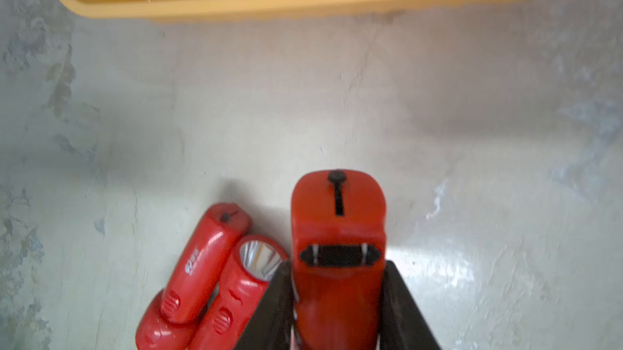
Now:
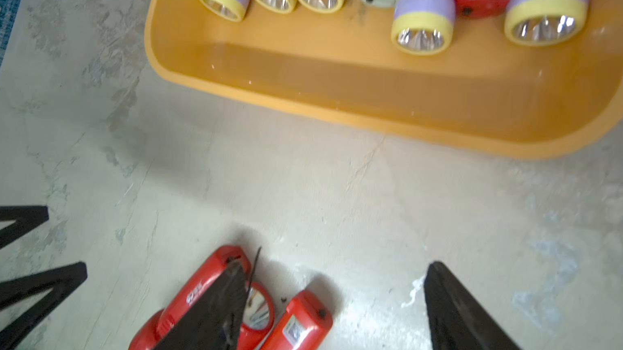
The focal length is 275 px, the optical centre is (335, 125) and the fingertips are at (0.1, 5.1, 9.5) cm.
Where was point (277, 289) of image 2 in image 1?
[285, 235]
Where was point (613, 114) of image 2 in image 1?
out of view
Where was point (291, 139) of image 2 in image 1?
[267, 67]
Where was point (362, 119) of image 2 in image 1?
out of view
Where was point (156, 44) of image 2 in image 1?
out of view
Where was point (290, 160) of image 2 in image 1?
[270, 93]
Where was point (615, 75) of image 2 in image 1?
out of view
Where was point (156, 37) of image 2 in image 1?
out of view
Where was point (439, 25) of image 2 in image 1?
out of view
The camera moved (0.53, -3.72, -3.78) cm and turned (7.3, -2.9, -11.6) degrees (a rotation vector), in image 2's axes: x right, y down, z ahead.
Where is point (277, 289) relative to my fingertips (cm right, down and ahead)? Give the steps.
Match in image 1: (285, 235)
Lens distortion: small, but non-square pixels can throw off triangulation
Depth by eye ≈ 25.4 cm
Right of the camera ≈ -5.4 cm
Down from the camera ≈ 14.2 cm
From the fingertips = (right, down, depth) - fingertips = (-5.4, 14.2, 25.4) - (0.1, 5.1, 9.5) = (-5.5, 9.1, 15.9) cm
Between the fingers? no
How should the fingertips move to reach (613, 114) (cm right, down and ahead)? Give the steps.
Match in image 1: out of view, so can't triangulate
Depth by eye ≈ 13.5 cm
Right of the camera = (x - centre x) × depth / focal length = (613 - 335) × 13.5 / 275 = 13.6 cm
Down from the camera = (y - centre y) × depth / focal length = (114 - 125) × 13.5 / 275 = -0.5 cm
From the fingertips = (right, down, depth) - fingertips = (13.6, -0.5, 13.5) - (0.1, 5.1, 9.5) = (13.5, -5.6, 4.0) cm
Between the fingers? no
